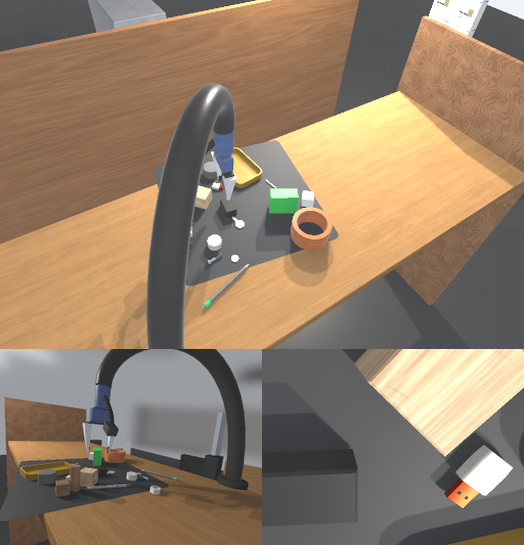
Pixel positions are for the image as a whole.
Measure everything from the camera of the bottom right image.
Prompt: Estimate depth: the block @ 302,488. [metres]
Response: 0.134 m

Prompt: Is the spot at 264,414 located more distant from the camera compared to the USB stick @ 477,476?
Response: no

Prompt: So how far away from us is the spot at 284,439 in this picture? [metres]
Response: 0.149 m

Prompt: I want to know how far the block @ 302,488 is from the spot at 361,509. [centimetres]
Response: 4.8 cm

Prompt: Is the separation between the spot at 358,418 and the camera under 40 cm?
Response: yes

